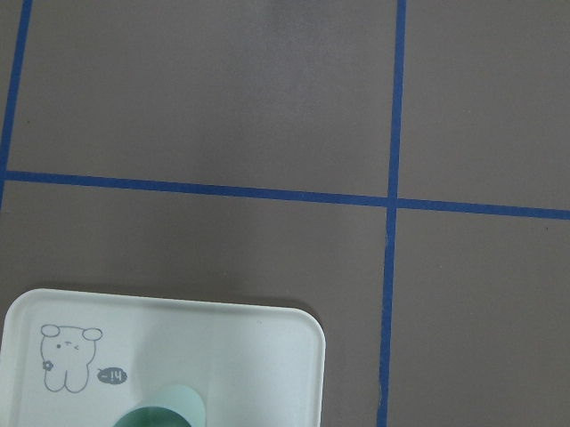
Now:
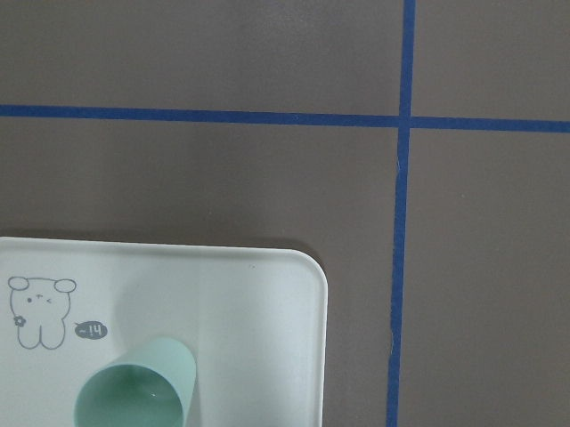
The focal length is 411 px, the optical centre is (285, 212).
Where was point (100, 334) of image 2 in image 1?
[120, 380]
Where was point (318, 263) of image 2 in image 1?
[317, 321]
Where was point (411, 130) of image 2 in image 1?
[398, 209]
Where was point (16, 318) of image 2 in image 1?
[45, 363]
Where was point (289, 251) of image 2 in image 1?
[292, 309]
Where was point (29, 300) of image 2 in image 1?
[59, 346]
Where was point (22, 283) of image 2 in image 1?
[54, 330]
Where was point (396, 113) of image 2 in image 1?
[385, 195]
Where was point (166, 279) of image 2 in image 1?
[183, 331]
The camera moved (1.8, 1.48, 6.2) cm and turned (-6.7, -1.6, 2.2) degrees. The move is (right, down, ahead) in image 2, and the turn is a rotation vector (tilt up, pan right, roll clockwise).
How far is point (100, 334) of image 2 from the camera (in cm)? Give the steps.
Same point in image 1: (120, 380)
Lens distortion: small
Corrected for the turn = (120, 380) rotated by (6.7, 1.6, -2.2) degrees = (145, 330)
Parallax in x = 145 − 100 = 45 px
Pixels from centre = 145 − 285 = -140 px
Depth = (focal length × move right − pixels from centre × move ahead) / parallax = (411 × 1.8 − (-140) × 6.2) / 45 = (739.8 − (-868)) / 45 = 1607.8 / 45 = 35.7 cm
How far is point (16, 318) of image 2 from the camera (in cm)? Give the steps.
Same point in image 1: (45, 363)
Lens distortion: small
Corrected for the turn = (45, 363) rotated by (6.7, 1.6, -2.2) degrees = (73, 317)
Parallax in x = 73 − 16 = 57 px
Pixels from centre = 73 − 285 = -212 px
Depth = (focal length × move right − pixels from centre × move ahead) / parallax = (411 × 1.8 − (-212) × 6.2) / 57 = (739.8 − (-1314.4)) / 57 = 2054.2 / 57 = 36.0 cm
